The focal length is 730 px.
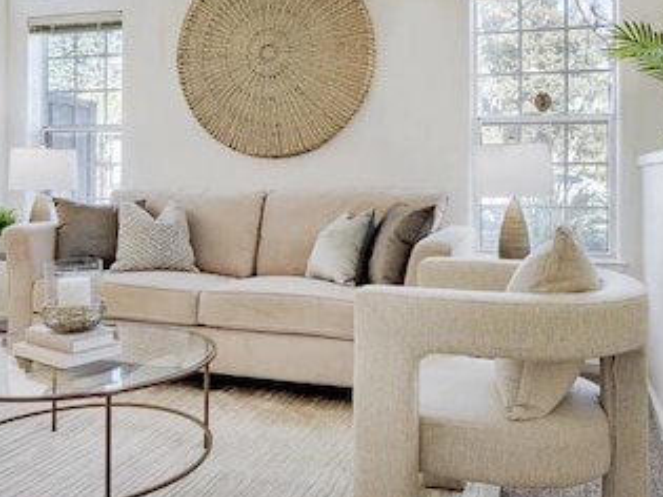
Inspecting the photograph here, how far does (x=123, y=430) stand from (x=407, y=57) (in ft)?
7.94

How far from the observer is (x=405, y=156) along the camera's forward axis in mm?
4061

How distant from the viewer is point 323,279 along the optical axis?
350cm

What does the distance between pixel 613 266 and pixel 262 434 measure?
6.70 feet

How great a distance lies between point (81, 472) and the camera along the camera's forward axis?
8.16 feet

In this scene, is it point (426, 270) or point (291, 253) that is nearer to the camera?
point (426, 270)

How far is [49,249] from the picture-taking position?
3797 mm

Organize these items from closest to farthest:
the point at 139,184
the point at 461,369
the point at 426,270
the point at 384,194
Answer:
1. the point at 461,369
2. the point at 426,270
3. the point at 384,194
4. the point at 139,184

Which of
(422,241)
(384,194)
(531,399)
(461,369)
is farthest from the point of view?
(384,194)

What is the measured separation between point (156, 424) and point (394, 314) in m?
1.58

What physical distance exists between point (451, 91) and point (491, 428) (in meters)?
2.55

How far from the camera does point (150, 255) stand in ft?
12.4

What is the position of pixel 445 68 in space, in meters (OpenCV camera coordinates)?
(0.63, -0.99, 3.94)

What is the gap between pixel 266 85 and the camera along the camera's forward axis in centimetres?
425

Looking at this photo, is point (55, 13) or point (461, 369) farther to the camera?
point (55, 13)

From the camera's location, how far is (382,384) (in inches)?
68.4

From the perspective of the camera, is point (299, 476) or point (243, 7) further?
point (243, 7)

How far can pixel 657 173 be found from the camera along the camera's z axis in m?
3.00

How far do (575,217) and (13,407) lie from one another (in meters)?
2.87

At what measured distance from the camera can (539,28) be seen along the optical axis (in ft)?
12.7

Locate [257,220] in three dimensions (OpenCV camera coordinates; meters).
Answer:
(-0.40, -0.16, 3.98)

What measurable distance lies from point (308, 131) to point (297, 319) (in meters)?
1.37

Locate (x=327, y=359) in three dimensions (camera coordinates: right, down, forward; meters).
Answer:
(-0.02, 0.47, 3.21)
